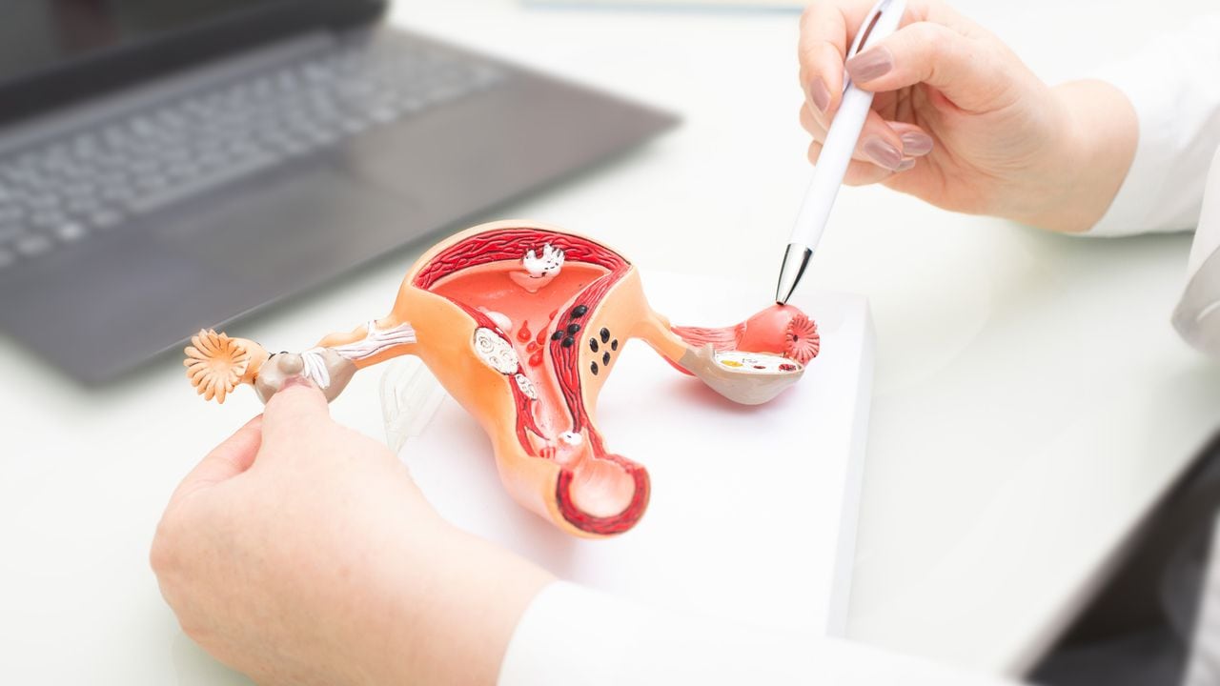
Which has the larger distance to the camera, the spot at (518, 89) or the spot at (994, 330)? The spot at (518, 89) is deeper.
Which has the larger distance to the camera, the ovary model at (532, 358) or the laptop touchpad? The laptop touchpad is deeper.
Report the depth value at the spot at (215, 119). Approximately 72.6 centimeters.
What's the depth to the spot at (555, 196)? Approximately 68.7 centimeters.
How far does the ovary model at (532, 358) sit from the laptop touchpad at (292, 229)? Best guess: 20.1 centimeters.
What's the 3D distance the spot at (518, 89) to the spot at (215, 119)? It's about 14.7 centimeters.
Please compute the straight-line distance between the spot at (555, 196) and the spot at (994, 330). It comes to 21.8 centimeters.
